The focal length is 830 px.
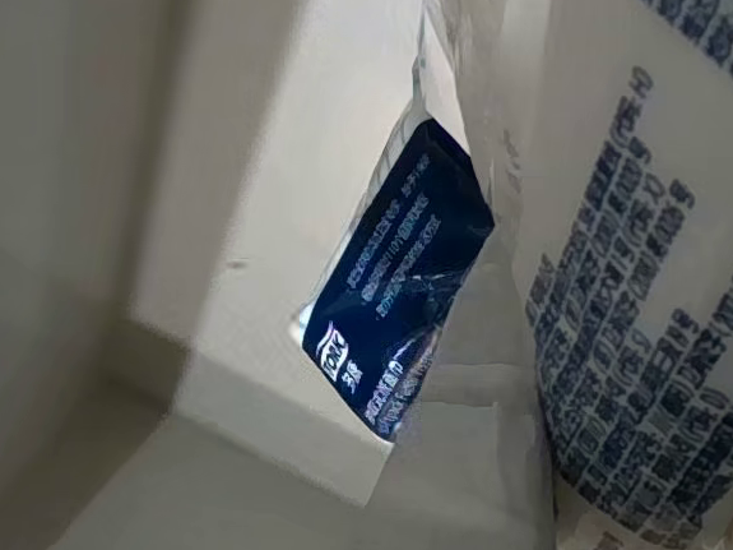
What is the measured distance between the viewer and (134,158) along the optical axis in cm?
32.8

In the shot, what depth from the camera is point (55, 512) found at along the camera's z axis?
417 millimetres

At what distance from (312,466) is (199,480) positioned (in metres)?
0.06

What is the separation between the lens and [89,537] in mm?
414

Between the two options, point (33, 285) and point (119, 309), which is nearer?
point (33, 285)

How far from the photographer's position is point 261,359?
0.41 metres

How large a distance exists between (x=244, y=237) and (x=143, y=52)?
9.6cm

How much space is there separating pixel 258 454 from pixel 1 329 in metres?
0.19

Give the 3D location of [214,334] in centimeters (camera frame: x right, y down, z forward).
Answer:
(-6.7, 2.8, 41.0)

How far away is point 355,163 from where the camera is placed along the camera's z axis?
0.30 m

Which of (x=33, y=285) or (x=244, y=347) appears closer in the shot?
(x=33, y=285)

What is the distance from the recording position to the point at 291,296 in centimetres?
37.0

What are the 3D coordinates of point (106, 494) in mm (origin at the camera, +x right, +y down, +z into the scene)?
(-119, 104, 429)

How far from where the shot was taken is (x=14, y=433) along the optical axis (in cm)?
37.0

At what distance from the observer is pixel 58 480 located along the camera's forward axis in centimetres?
42.6

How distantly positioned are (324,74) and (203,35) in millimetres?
43

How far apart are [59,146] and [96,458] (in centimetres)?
22.1

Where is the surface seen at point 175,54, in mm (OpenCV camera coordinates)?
(-61, -74, 298)

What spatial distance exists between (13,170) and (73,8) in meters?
0.05

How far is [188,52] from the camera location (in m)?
0.30
